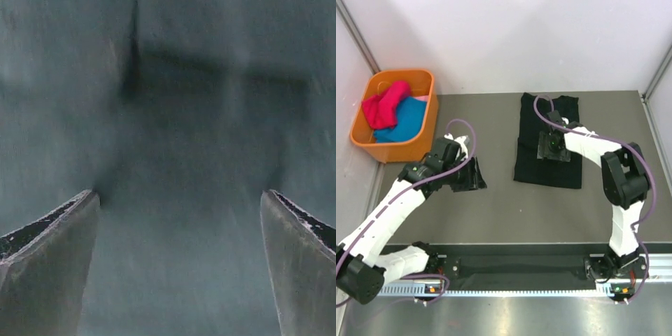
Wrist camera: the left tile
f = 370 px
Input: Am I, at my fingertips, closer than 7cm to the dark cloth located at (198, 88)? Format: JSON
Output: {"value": true}
